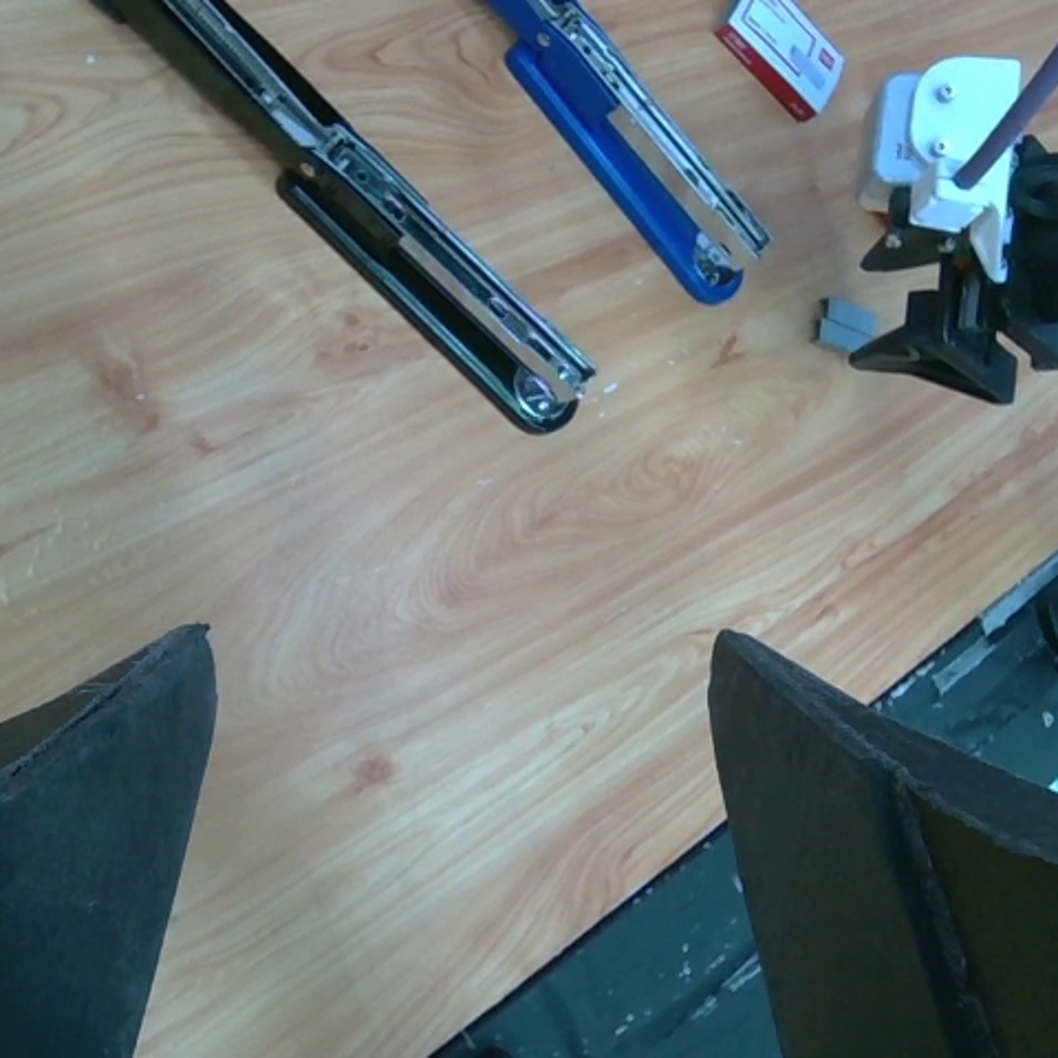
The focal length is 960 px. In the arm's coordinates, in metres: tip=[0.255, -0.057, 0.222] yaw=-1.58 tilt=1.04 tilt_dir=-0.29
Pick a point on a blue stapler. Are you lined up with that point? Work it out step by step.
Blue stapler: at (702, 230)
Spot straight below the gripper: (200, 627)
Gap right in the picture ≈ 0.222 m
Gap up in the picture ≈ 0.189 m
Picture right, in the arm's axes = (cos(yaw), sin(yaw)) = (cos(-1.58), sin(-1.58)) = (-0.009, -1.000)
Picture up, in the arm's axes = (-sin(yaw), cos(yaw)) = (1.000, -0.009)
Move = gap right * picture right + gap up * picture up = 0.222 * (-0.009, -1.000) + 0.189 * (1.000, -0.009) = (0.187, -0.224) m
New position = tip + move = (0.255, -0.057) + (0.187, -0.224) = (0.442, -0.281) m
Distance to move = sqrt(0.187^2 + (-0.224)^2) = 0.292 m
Lined up (within 0.02 m)? 0.292 >= 0.02, so no
